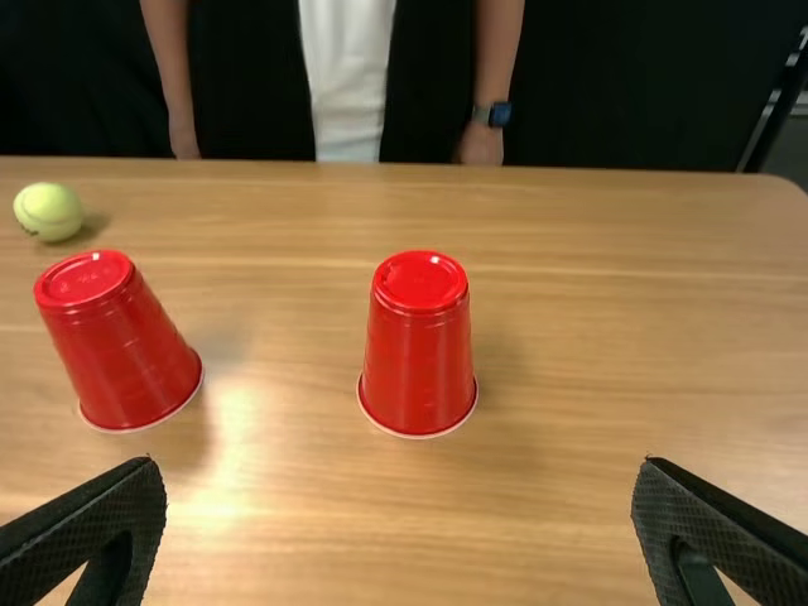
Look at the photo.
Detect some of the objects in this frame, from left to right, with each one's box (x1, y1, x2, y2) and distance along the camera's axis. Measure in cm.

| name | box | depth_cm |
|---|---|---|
| tennis ball | [14, 183, 83, 242] | 52.6 |
| red plastic cup | [34, 250, 203, 432] | 34.2 |
| red plastic cup | [357, 251, 477, 438] | 33.0 |
| smartwatch | [472, 101, 513, 129] | 71.0 |

